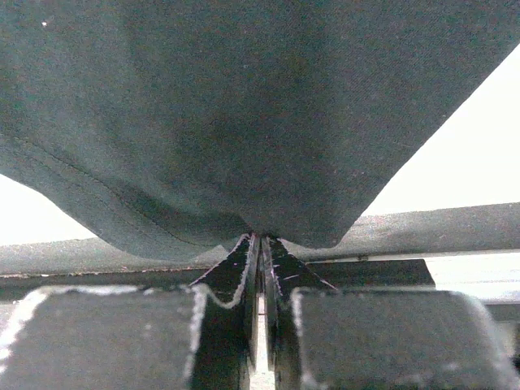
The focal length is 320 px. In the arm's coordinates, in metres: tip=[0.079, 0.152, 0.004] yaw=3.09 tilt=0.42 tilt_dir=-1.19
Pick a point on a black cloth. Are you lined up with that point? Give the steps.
Black cloth: at (184, 125)
Going straight down, the gripper lands at: (259, 230)
Offset right in the picture ≈ -0.027 m
Offset up in the picture ≈ 0.052 m
Picture right, in the arm's axes = (cos(yaw), sin(yaw)) = (cos(3.09), sin(3.09)) = (-0.999, 0.052)
Picture up, in the arm's axes = (-sin(yaw), cos(yaw)) = (-0.052, -0.999)
Move = offset right × picture right + offset up × picture up = -0.027 × (-0.999, 0.052) + 0.052 × (-0.052, -0.999) = (0.024, -0.053) m
New position = tip + move = (0.079, 0.152) + (0.024, -0.053) = (0.103, 0.099) m
Length of the move = √(0.024² + (-0.053)²) = 0.058 m
Lined up (within 0.02 m)? 0.058 ≥ 0.02, so no
